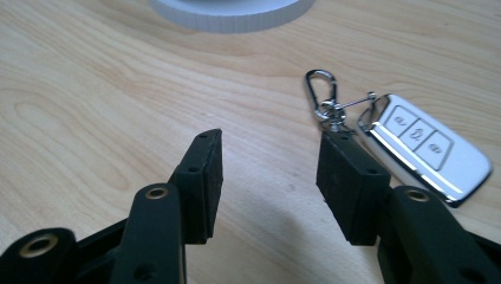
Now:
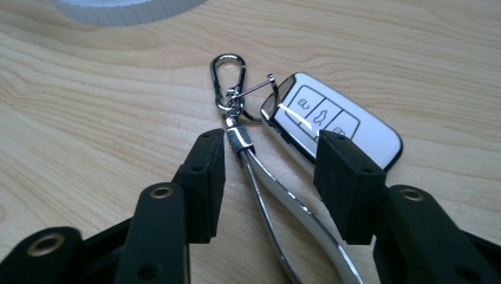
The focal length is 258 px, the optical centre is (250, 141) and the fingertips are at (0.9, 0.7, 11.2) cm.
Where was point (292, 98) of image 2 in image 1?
[389, 115]
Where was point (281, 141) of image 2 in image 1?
[377, 151]
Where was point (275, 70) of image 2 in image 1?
[360, 89]
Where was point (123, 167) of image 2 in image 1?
[231, 156]
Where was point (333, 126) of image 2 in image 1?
[429, 143]
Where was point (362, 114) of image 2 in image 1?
[453, 136]
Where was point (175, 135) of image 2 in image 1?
[275, 134]
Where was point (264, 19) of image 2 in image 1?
[346, 43]
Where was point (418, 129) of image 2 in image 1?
[496, 156]
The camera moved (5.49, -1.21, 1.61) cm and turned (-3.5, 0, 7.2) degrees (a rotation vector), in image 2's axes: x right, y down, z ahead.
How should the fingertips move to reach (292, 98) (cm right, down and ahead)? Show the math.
Same point in image 1: (389, 115)
Lens distortion: small
Without the rotation = (389, 115) rotated by (3.5, 0, -7.2) degrees = (385, 82)
Parallax in x = 385 - 292 = 93 px
Pixels from centre = 385 - 250 = 135 px
Depth = (focal length * move right - pixels from centre * move ahead) / parallax = (258 * 5.49 - 135 * 1.61) / 93 = (1416.42 - 217.35) / 93 = 1199.07 / 93 = 12.9 cm
Right of the camera = (x - centre x) * depth / focal length = (292 - 250) * 12.9 / 258 = 2.1 cm
Down from the camera = (y - centre y) * depth / focal length = (98 - 141) * 12.9 / 258 = -2.2 cm
Offset = (right, down, depth) - fingertips = (2.1, -2.2, 12.9) - (0.9, 0.7, 11.2) = (1.2, -2.9, 1.7) cm
Would the fingertips close on that exact spot? no
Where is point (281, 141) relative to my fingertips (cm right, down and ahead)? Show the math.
Same point in image 1: (377, 151)
Lens distortion: small
Without the rotation = (377, 151) rotated by (3.5, 0, -7.2) degrees = (376, 119)
Parallax in x = 376 - 281 = 95 px
Pixels from centre = 376 - 250 = 126 px
Depth = (focal length * move right - pixels from centre * move ahead) / parallax = (258 * 5.49 - 126 * 1.61) / 95 = (1416.42 - 202.86) / 95 = 1213.56 / 95 = 12.8 cm
Right of the camera = (x - centre x) * depth / focal length = (281 - 250) * 12.8 / 258 = 1.5 cm
Down from the camera = (y - centre y) * depth / focal length = (141 - 141) * 12.8 / 258 = 0.0 cm
Offset = (right, down, depth) - fingertips = (1.5, 0.0, 12.8) - (0.9, 0.7, 11.2) = (0.6, -0.7, 1.6) cm
Would the fingertips close on that exact spot? no
